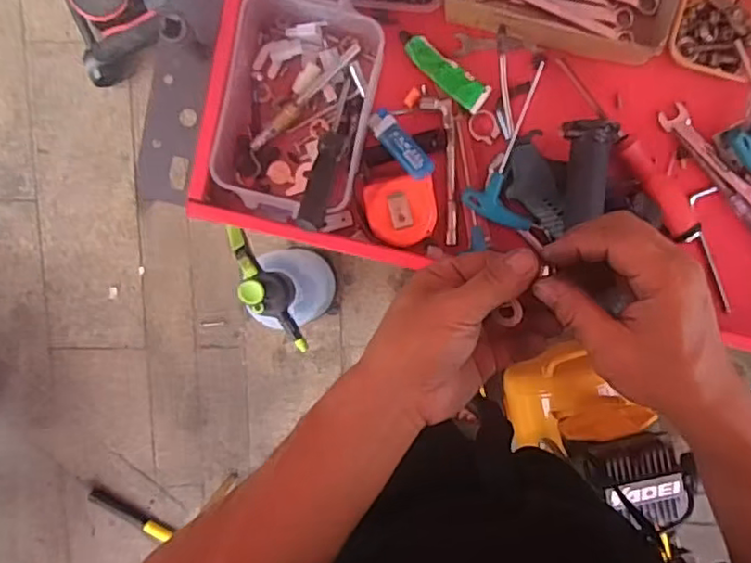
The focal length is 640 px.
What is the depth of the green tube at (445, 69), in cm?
59.3
